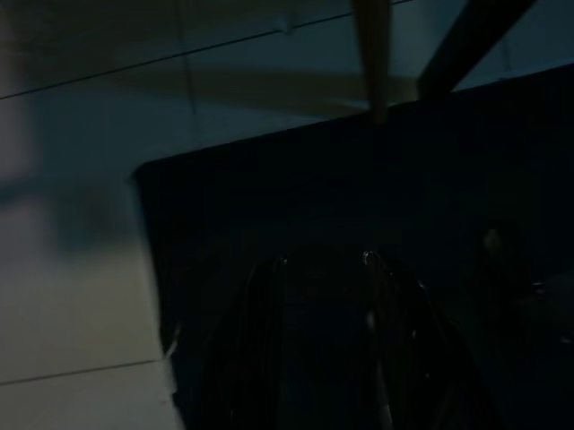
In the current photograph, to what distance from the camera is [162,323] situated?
0.715m

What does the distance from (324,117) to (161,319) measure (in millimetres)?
508

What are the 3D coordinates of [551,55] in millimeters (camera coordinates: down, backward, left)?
(-288, -667, -479)

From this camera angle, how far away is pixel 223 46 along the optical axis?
74.5 cm

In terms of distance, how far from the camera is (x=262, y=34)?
0.737m

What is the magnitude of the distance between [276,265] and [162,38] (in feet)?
2.701

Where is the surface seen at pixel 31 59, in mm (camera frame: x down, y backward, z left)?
(-350, -825, 591)

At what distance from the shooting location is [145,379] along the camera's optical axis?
71.3cm

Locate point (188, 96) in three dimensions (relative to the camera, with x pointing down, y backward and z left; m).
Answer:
(-0.240, -0.747, 0.210)

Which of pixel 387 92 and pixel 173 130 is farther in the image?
pixel 173 130

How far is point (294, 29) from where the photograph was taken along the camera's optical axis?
0.728m

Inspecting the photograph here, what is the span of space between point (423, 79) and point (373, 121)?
112mm

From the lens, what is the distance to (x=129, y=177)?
2.459 ft

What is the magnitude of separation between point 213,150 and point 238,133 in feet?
0.197

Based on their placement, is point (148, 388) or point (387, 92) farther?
point (148, 388)

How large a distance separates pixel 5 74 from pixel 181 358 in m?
0.755

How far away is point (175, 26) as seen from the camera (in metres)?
0.769

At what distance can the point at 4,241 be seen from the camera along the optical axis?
786 mm

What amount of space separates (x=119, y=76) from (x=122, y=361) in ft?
1.962

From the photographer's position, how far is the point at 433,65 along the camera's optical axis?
590 mm

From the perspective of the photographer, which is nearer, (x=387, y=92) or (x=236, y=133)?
(x=387, y=92)
